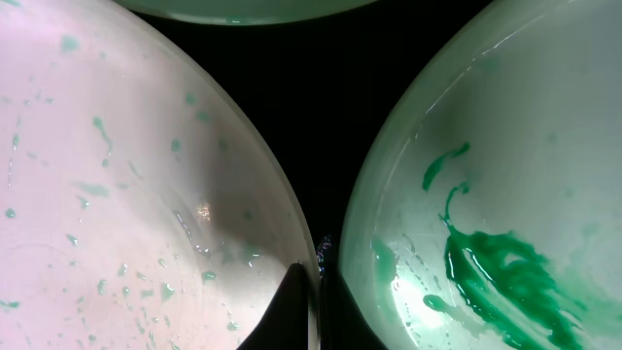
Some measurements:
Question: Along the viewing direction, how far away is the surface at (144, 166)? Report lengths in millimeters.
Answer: 96 millimeters.

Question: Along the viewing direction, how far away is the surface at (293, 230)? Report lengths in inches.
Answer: 3.9 inches.

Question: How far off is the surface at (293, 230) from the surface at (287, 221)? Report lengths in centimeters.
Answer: 0.4 centimeters.

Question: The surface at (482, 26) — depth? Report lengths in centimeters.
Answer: 8.5 centimeters.

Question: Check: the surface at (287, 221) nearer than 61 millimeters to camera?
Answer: No.

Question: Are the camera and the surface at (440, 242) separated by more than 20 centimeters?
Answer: No.

